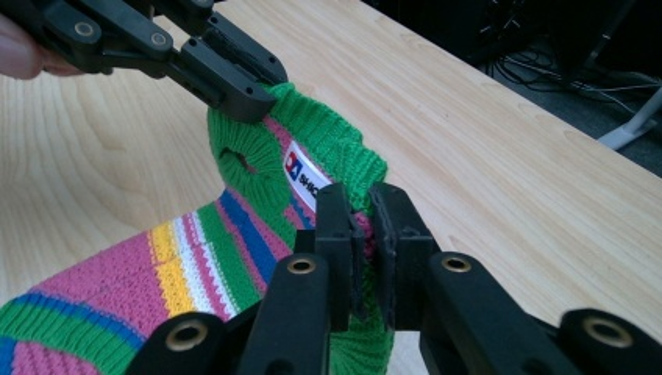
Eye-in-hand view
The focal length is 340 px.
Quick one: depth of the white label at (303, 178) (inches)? About 5.1in.
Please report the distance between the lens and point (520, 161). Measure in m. About 0.276m.
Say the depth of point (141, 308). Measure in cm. About 17.5cm.
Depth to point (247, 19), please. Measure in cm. About 42.1cm.
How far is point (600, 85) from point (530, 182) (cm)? About 170.8cm.
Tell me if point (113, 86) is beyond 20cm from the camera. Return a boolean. True
